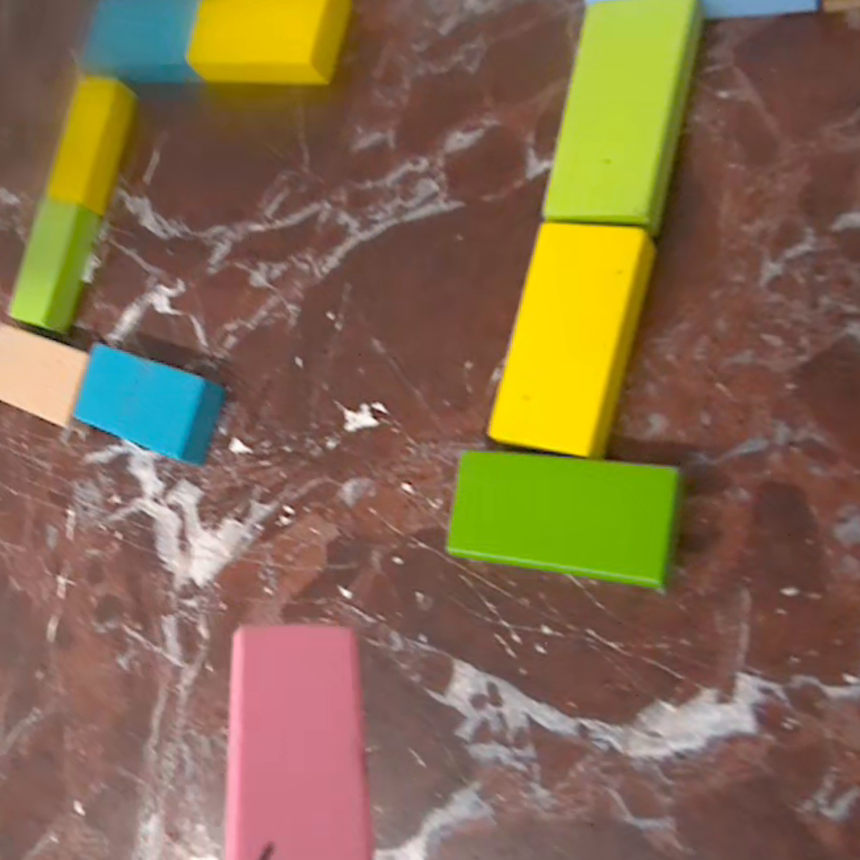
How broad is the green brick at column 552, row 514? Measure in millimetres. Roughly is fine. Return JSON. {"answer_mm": 29}
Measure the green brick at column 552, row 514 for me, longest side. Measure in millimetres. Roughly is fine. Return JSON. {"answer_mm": 60}
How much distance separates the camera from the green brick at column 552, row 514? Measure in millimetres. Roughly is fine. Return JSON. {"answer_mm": 245}
